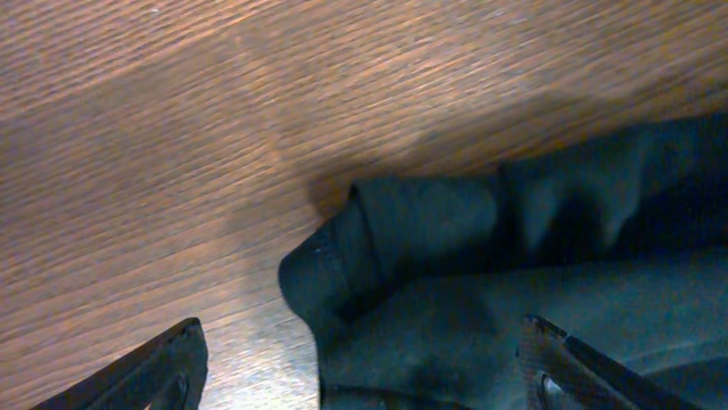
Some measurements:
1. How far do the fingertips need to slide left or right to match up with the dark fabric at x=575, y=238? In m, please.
Right 0.080 m.
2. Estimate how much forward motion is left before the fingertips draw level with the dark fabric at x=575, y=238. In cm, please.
4.9 cm.
